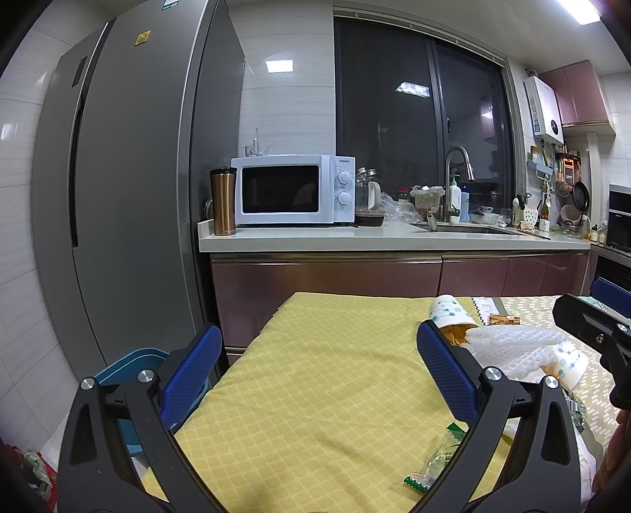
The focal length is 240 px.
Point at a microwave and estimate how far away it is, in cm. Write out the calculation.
Location: (279, 189)
Opposite edges: (293, 155), (294, 224)
Size in pixels = √((294 - 293)² + (224 - 155)²) = 69 px
Physical size ≈ 24.4 cm
Distance = focal length · physical size / size in pixels = 240 · 24.4 / 69 = 84.9 cm
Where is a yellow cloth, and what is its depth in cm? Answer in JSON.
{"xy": [331, 407], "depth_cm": 20.6}
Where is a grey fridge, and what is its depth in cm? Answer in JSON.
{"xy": [139, 118], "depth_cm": 46.5}
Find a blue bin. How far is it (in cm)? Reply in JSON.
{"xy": [126, 369], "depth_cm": 28.9}
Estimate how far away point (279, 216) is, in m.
0.844
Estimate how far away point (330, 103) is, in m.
1.089
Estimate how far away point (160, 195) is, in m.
0.527
